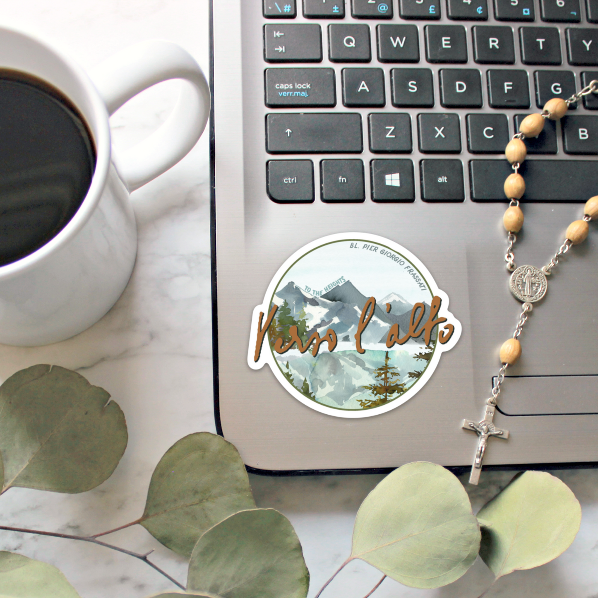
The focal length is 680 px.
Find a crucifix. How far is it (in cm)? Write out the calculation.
Pixel: (482, 440)
Opposite edges: (473, 483), (490, 404)
Apparent size = √((490 − 473)² + (483 − 404)²) = 81 px
Real size ≈ 3.2 cm
Depth = focal length × real size ÷ apparent size = 680 × 3.2 ÷ 81 = 26.9 cm
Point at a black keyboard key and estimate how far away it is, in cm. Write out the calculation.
Pixel: (314, 134)
Opposite edges: (267, 134), (361, 134)
Apparent size = 361 − 267 = 94 px
Real size ≈ 3.8 cm
Depth = focal length × real size ÷ apparent size = 680 × 3.8 ÷ 94 = 27.5 cm
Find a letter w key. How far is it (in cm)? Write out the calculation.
Pixel: (397, 44)
Opposite edges: (378, 39), (419, 48)
Apparent size = √((419 − 378)² + (48 − 39)²) = 42 px
Real size ≈ 1.7 cm
Depth = focal length × real size ÷ apparent size = 680 × 1.7 ÷ 42 = 27.5 cm
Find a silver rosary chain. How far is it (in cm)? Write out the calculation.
Pixel: (505, 366)
Opposite edges: (490, 404), (529, 303)
Apparent size = √((529 − 490)² + (404 − 303)²) = 108 px
Real size ≈ 4.2 cm
Depth = focal length × real size ÷ apparent size = 680 × 4.2 ÷ 108 = 26.4 cm
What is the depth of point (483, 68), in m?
0.281
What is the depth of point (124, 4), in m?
0.304
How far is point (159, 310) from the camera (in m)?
0.289
